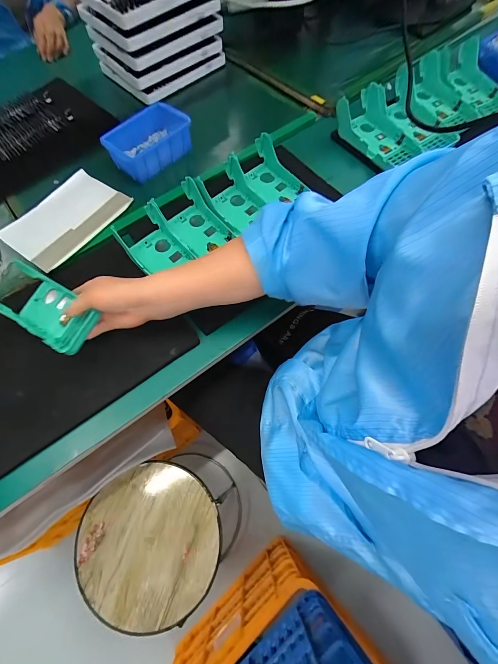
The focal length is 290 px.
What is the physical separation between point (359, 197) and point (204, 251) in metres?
0.271

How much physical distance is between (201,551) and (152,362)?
16.21 inches

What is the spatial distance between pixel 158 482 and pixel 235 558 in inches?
21.96

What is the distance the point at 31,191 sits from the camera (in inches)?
21.46

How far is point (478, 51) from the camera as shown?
648 millimetres

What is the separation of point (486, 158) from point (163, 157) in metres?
0.536

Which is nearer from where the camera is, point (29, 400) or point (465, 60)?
point (29, 400)

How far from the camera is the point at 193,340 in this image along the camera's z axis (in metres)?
0.423

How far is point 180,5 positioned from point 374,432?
79.7 centimetres

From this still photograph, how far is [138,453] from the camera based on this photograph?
0.585 m

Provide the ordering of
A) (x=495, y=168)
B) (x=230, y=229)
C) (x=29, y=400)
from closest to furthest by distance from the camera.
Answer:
(x=495, y=168) < (x=29, y=400) < (x=230, y=229)

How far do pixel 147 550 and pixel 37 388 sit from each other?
39.1cm

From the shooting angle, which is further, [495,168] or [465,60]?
[465,60]

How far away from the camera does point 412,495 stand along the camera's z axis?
0.170 m

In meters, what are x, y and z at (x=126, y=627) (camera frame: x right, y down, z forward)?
(-0.221, 0.530, 0.476)

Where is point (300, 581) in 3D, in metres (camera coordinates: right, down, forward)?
(0.097, 0.496, 0.557)

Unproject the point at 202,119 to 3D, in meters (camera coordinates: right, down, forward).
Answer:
(-0.118, -0.499, 0.707)

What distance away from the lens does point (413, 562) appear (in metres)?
0.206

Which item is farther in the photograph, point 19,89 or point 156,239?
point 19,89

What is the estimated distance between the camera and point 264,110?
688 millimetres

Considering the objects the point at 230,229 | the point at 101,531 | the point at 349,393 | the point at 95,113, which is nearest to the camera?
the point at 349,393

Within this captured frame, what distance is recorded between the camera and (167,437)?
609 mm

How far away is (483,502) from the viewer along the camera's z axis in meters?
0.146
